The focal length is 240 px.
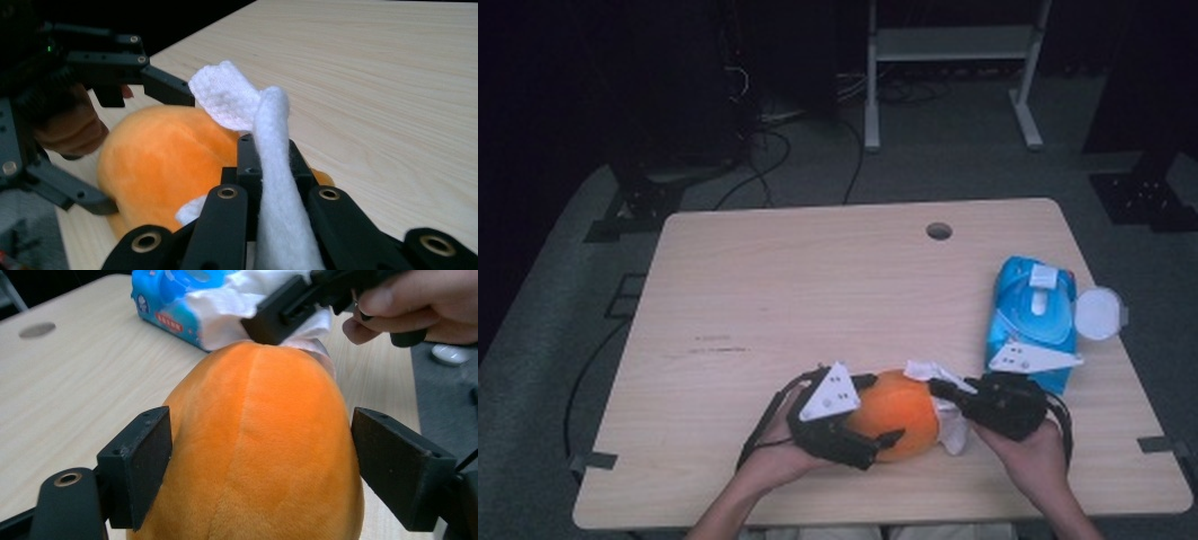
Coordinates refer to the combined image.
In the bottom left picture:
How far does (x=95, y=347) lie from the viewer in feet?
1.083

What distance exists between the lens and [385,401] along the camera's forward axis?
24.1 cm

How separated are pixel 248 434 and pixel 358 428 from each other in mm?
46

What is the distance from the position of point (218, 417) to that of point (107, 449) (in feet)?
0.138

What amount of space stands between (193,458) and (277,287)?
0.099m

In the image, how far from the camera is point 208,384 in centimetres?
10.7

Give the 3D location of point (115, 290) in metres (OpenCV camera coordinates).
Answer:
(-0.239, -0.223, 0.474)

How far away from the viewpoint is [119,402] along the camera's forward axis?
0.826 feet

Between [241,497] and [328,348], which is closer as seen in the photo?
[241,497]

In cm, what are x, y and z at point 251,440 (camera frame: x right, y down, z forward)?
(0.4, 1.1, 7.5)

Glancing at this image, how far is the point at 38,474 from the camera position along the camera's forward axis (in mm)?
197

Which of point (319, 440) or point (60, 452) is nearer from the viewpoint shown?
point (319, 440)

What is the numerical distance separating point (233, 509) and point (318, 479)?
0.028 m

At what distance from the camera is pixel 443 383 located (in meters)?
1.168

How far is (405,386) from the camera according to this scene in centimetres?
25.5

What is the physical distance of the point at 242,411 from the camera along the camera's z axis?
0.258 ft

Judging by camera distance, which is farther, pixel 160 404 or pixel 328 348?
pixel 328 348
